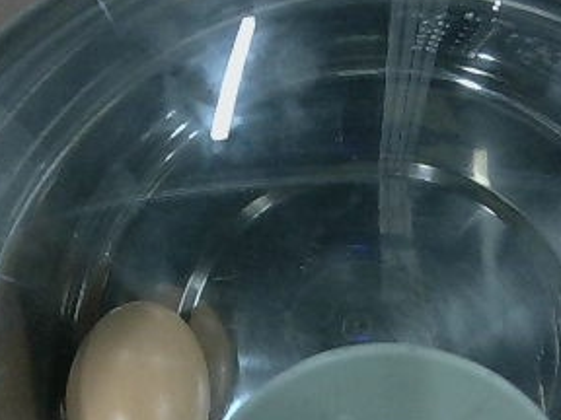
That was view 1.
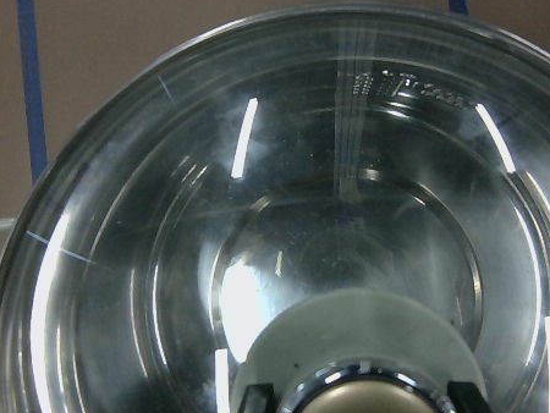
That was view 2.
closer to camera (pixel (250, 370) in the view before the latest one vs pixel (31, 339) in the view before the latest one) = pixel (31, 339) in the view before the latest one
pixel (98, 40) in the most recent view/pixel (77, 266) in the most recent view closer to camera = pixel (77, 266) in the most recent view
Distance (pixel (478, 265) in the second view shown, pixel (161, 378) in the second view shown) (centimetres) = 16.0
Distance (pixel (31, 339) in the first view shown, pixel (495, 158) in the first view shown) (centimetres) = 14.7
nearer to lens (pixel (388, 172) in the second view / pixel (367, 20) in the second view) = pixel (367, 20) in the second view
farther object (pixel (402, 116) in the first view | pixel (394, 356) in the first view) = pixel (402, 116) in the first view
